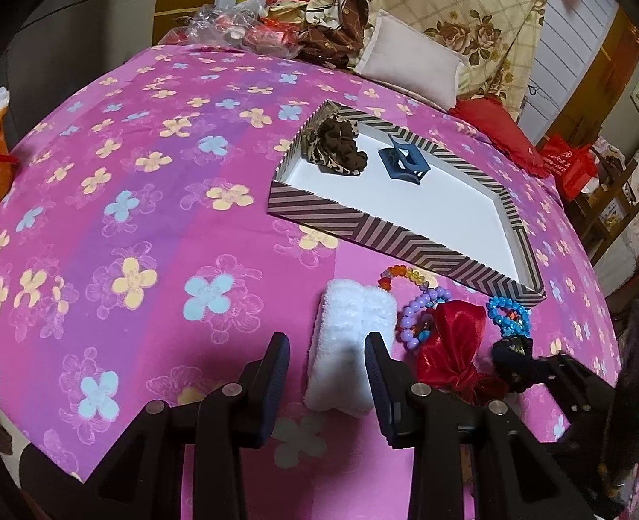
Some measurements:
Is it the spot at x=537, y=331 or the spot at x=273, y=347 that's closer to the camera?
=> Closer: the spot at x=273, y=347
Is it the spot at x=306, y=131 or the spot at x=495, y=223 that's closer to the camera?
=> Closer: the spot at x=306, y=131
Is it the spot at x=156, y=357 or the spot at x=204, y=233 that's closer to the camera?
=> Closer: the spot at x=156, y=357
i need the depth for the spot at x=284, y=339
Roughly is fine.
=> 116 millimeters.
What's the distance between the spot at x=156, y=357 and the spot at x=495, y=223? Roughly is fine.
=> ~443 millimeters
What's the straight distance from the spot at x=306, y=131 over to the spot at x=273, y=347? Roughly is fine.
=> Estimated: 242 millimeters.
